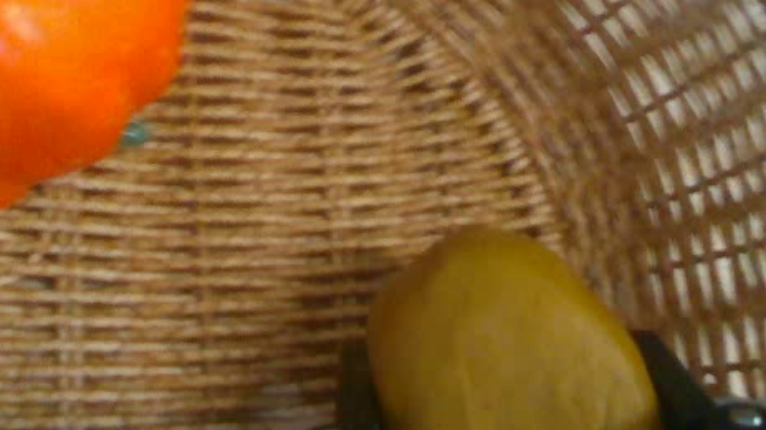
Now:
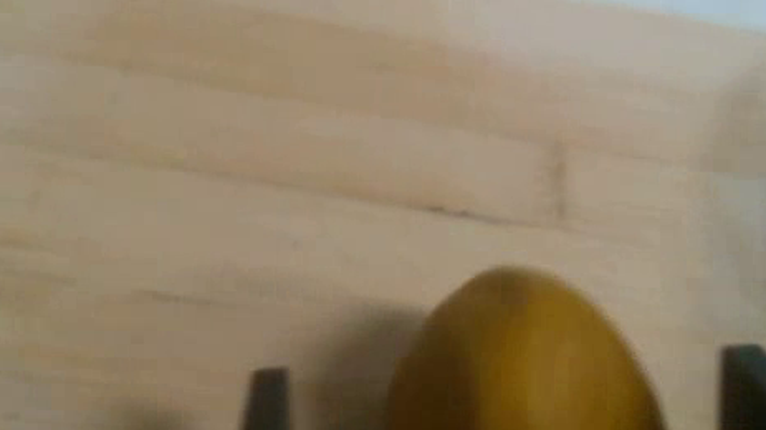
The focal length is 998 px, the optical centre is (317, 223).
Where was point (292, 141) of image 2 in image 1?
out of view
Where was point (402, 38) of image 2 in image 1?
out of view
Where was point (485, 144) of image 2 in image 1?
out of view
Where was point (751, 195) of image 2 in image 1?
out of view
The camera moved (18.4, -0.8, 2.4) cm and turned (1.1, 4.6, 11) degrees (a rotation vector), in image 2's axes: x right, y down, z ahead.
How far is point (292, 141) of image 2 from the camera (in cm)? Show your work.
Match in image 1: out of view, so can't triangulate
Depth by eye ~ 25.2 cm
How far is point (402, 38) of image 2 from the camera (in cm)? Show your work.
Match in image 1: out of view, so can't triangulate
Depth by eye ~ 26.7 cm
